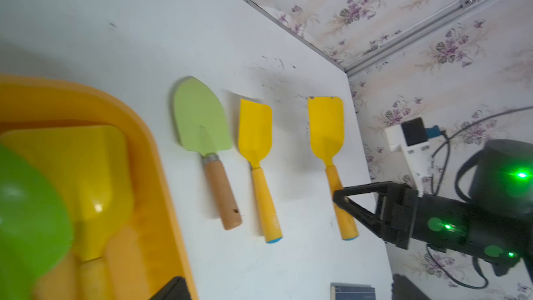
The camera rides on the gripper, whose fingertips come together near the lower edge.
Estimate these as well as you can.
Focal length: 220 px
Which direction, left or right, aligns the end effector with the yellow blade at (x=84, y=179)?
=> left
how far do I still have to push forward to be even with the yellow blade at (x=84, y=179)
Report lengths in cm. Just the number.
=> 8.4
